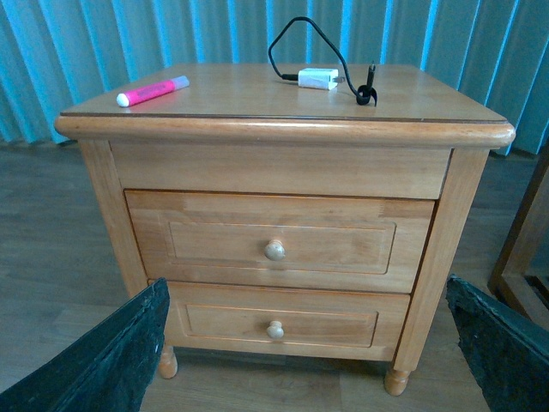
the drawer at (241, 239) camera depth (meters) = 0.422
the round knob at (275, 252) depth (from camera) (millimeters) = 414
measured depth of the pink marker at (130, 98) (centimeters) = 36.1
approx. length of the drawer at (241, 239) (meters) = 0.355
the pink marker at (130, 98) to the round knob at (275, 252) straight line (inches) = 9.3
